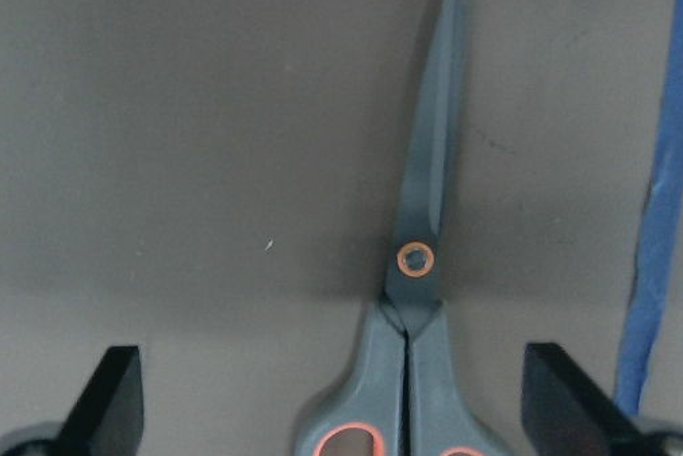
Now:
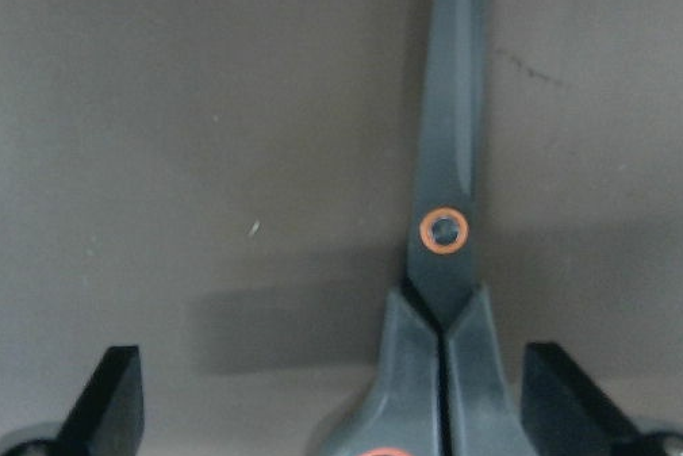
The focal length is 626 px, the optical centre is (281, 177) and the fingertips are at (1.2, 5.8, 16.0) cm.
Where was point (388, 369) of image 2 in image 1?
[364, 362]
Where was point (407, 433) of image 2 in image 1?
[376, 412]
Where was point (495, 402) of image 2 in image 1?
[445, 393]
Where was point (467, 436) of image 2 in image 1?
[421, 417]
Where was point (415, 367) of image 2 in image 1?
[385, 361]
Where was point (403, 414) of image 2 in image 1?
[374, 397]
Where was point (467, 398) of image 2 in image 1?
[424, 388]
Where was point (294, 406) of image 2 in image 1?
[287, 387]
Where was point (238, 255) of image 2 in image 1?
[254, 265]
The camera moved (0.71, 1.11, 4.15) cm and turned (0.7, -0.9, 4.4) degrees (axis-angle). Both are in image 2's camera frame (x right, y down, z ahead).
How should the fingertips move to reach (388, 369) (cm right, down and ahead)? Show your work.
In image 1: (364, 362)
Lens distortion: small
Corrected for the turn = (364, 362) rotated by (-0.7, 0.9, -4.4) degrees = (389, 363)
Shift in y = 363 - 369 = -6 px, too small to triangulate
Depth ≈ 14.6 cm
Right of the camera = (x - centre x) × depth / focal length = (388 - 281) × 14.6 / 626 = 2.5 cm
Down from the camera = (y - centre y) × depth / focal length = (369 - 177) × 14.6 / 626 = 4.5 cm
From the fingertips = (right, down, depth) - fingertips = (2.5, 4.5, 14.6) - (1.2, 5.8, 16.0) = (1.3, -1.3, -1.4) cm
If I closed now, would that point be between the fingertips? maybe
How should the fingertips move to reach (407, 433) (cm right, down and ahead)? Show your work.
In image 1: (376, 412)
Lens distortion: small
Corrected for the turn = (376, 412) rotated by (-0.7, 0.9, -4.4) degrees = (405, 413)
Shift in y = 413 - 433 = -20 px
Pixels from centre = 413 - 177 = 236 px
Depth = (focal length × move down - pixels from centre × move ahead) / shift = (626 × 1.11 - 236 × 4.15) / (-20) = (694.86 - 979.4) / (-20) = -284.54 / (-20) = 14.2 cm
Right of the camera = (x - centre x) × depth / focal length = (407 - 281) × 14.2 / 626 = 2.9 cm
Down from the camera = (y - centre y) × depth / focal length = (433 - 177) × 14.2 / 626 = 5.8 cm
From the fingertips = (right, down, depth) - fingertips = (2.9, 5.8, 14.2) - (1.2, 5.8, 16.0) = (1.7, 0.0, -1.8) cm
If I closed now, would that point be between the fingertips? yes
